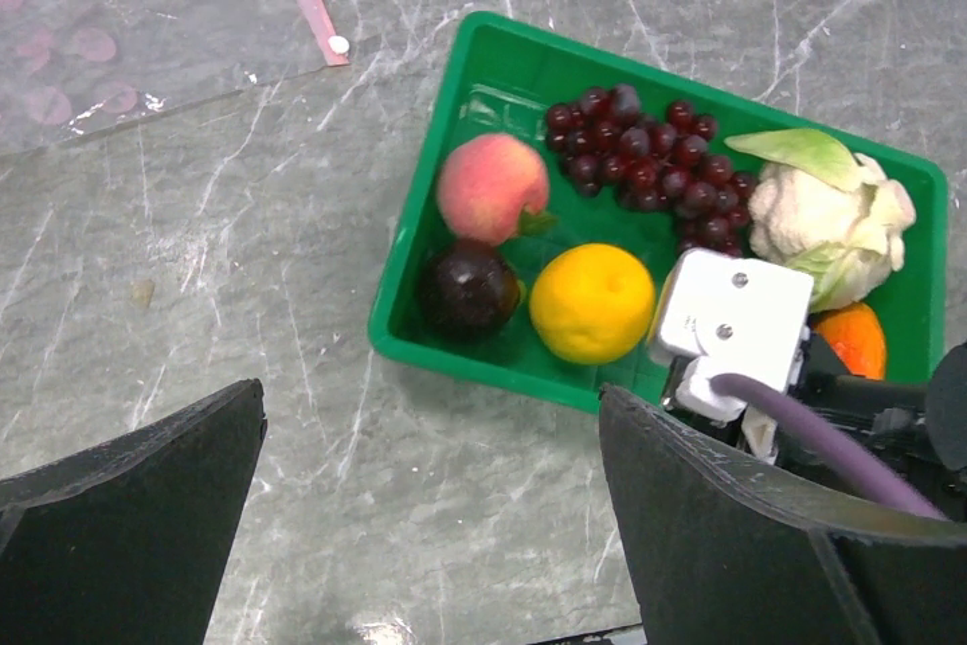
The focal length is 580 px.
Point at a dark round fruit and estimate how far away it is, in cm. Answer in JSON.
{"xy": [469, 286], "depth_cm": 34.1}
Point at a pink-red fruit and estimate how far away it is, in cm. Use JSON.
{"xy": [492, 186], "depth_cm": 34.1}
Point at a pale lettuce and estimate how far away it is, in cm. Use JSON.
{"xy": [825, 208], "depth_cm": 35.6}
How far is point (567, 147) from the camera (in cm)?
39.6
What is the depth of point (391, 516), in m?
0.372
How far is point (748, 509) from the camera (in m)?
0.075
